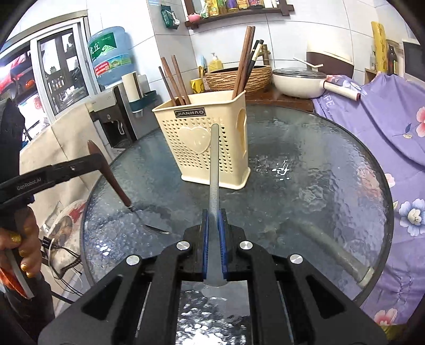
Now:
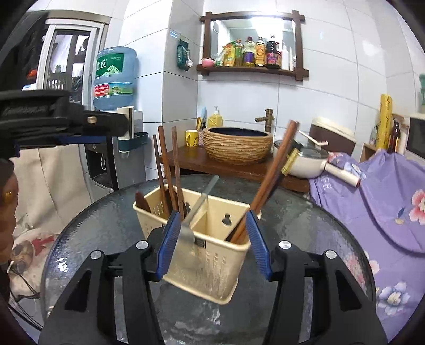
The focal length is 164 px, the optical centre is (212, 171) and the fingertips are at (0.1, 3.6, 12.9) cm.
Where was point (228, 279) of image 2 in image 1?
[233, 151]
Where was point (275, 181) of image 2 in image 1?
[247, 69]
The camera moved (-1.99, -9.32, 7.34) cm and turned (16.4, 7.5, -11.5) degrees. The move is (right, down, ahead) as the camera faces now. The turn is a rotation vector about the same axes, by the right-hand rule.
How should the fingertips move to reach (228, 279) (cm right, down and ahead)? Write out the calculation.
Same point in image 1: (233, 151)
Lens distortion: too large to triangulate
Depth ≈ 16.1 cm
Right of the camera ≈ 1.9 cm
Down from the camera ≈ 12.6 cm
Offset = (right, down, depth) − fingertips = (1.9, 12.6, 16.1) − (0.1, 3.6, 12.9) = (1.8, 9.0, 3.2) cm
Is that point where the fingertips would close? no
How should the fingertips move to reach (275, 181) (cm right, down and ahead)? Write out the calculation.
Same point in image 1: (247, 69)
Lens distortion: too large to triangulate
Depth ≈ 16.7 cm
Right of the camera ≈ 6.8 cm
Down from the camera ≈ 1.1 cm
Offset = (right, down, depth) − fingertips = (6.8, 1.1, 16.7) − (0.1, 3.6, 12.9) = (6.7, -2.5, 3.8) cm
Is that point where the fingertips would close? no
